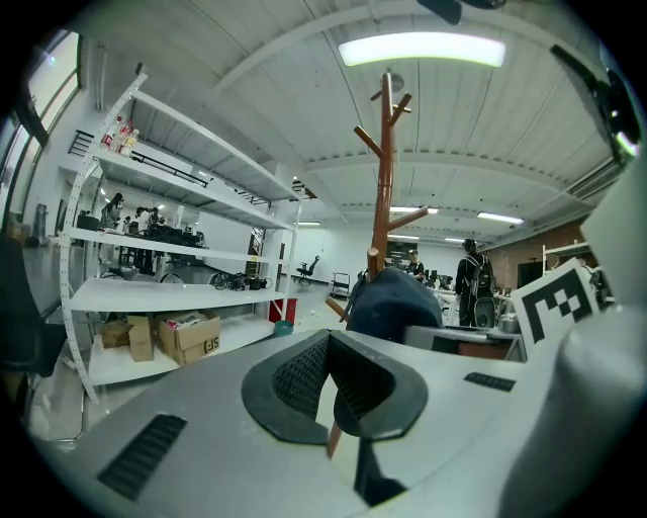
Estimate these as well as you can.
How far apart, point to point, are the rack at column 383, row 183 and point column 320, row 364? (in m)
Around 0.33 meters.
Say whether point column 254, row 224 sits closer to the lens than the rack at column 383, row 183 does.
No.
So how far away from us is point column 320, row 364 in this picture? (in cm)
Around 9 centimeters.
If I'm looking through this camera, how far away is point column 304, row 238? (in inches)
Around 223 inches.
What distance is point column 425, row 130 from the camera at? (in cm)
Around 140 centimeters.
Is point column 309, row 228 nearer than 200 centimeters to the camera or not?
No.
